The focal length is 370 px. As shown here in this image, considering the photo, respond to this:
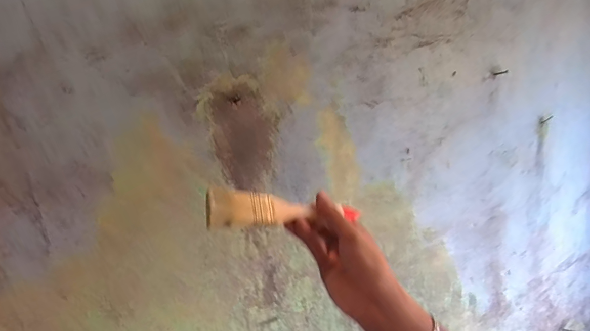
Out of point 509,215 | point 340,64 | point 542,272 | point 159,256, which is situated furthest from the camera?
point 542,272

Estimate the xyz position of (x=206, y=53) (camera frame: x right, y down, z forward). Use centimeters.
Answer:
(-12.7, -16.2, 52.8)

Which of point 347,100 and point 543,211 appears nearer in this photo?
point 347,100

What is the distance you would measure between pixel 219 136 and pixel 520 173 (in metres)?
0.69

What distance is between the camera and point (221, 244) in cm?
58.7

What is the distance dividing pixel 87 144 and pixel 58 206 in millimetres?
87

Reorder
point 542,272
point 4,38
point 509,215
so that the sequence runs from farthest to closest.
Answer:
point 542,272 > point 509,215 > point 4,38

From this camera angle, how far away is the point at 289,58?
1.872 ft

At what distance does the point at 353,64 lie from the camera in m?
0.62

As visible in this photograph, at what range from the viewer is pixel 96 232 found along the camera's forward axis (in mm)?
500

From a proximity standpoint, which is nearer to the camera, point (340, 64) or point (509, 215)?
point (340, 64)

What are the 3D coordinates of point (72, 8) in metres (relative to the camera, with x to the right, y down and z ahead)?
(-0.273, -0.192, 0.448)

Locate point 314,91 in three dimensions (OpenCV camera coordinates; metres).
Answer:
(0.032, -0.122, 0.606)

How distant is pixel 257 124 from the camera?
57.7 cm

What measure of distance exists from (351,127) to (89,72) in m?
0.41

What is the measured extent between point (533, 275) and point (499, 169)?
33.2 cm

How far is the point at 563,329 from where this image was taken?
1015 mm

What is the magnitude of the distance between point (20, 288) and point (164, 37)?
0.38 metres

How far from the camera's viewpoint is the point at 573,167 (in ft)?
3.14

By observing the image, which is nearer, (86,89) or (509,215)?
(86,89)

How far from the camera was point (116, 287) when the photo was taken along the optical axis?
52.5 cm

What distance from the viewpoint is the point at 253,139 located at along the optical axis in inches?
22.78

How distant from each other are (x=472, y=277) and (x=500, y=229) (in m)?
0.13
